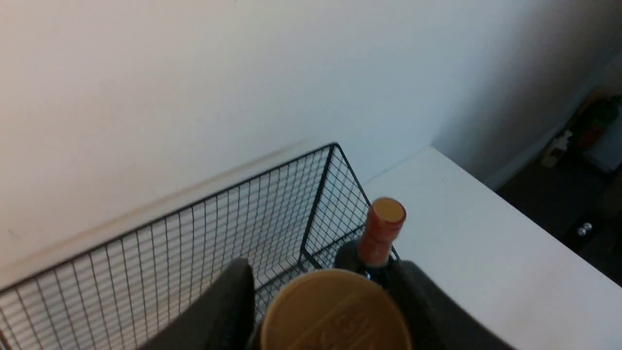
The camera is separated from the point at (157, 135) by 0.411 m.
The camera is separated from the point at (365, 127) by 0.707 m.
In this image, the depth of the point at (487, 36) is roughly 0.803 m.
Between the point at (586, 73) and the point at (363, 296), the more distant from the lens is the point at (586, 73).
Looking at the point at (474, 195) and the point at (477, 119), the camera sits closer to the point at (474, 195).
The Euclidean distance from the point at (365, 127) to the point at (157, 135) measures 0.377 m.
